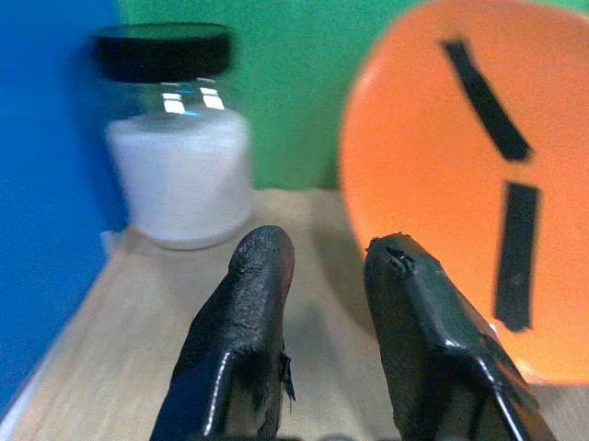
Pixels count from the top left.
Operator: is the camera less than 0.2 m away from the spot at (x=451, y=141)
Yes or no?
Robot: no
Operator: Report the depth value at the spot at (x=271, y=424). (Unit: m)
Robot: 0.077 m
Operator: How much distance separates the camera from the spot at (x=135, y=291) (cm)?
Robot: 27.6 cm
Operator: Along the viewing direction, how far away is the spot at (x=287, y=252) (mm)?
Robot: 90 mm
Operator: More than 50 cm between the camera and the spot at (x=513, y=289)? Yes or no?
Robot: no
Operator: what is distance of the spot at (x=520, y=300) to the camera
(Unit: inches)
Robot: 7.9 in
